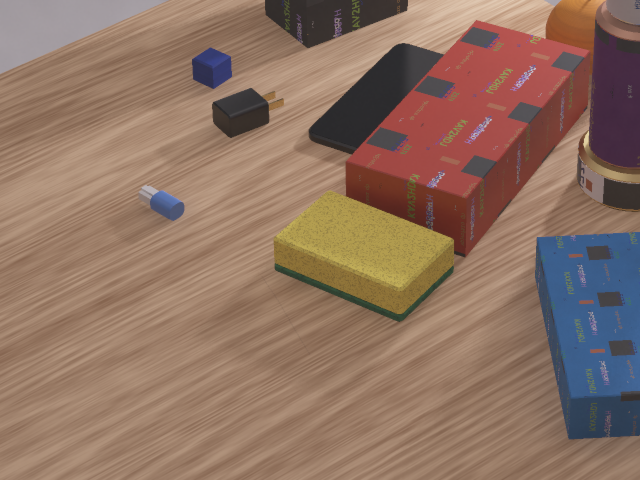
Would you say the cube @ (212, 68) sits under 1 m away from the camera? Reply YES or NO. NO.
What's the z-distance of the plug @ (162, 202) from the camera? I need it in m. Roughly 1.9 m.
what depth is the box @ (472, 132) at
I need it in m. Roughly 1.9 m.
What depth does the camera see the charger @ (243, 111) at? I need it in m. Roughly 2.0 m.
